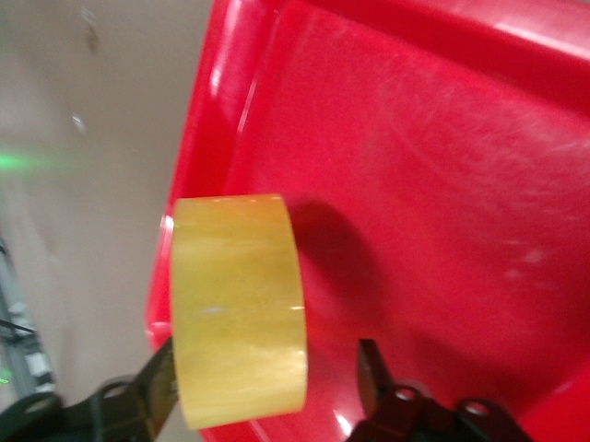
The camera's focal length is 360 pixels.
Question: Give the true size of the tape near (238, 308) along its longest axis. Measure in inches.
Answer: 3.6 inches.

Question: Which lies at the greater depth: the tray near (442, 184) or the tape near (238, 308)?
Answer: The tray.

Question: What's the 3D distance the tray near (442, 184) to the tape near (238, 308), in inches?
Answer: 4.1 inches.

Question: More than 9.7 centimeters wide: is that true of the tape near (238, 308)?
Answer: No.

